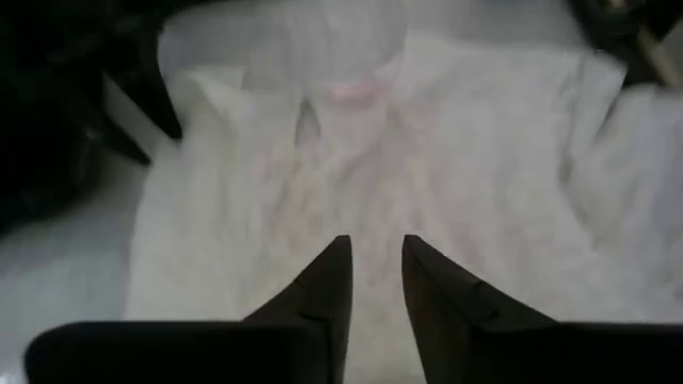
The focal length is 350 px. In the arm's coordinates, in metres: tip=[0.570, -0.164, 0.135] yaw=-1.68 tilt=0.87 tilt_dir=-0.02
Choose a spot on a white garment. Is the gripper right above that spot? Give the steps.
White garment: at (430, 161)
Spot straight below the gripper: (380, 310)
Offset right in the image ≈ 0.037 m
Offset up in the image ≈ 0.093 m
Image right, in the arm's axes = (cos(yaw), sin(yaw)) = (cos(-1.68), sin(-1.68)) = (-0.109, -0.994)
Image up, in the arm's axes = (-sin(yaw), cos(yaw)) = (0.994, -0.109)
Move = offset right × image right + offset up × image up = 0.037 × (-0.109, -0.994) + 0.093 × (0.994, -0.109) = (0.088, -0.047) m
Goal = tip + move = (0.570, -0.164) + (0.088, -0.047) = (0.658, -0.211) m
Distance to move = √(0.088² + (-0.047)²) = 0.100 m
Lined up (within 0.02 m)? 0.100 ≥ 0.02, so no
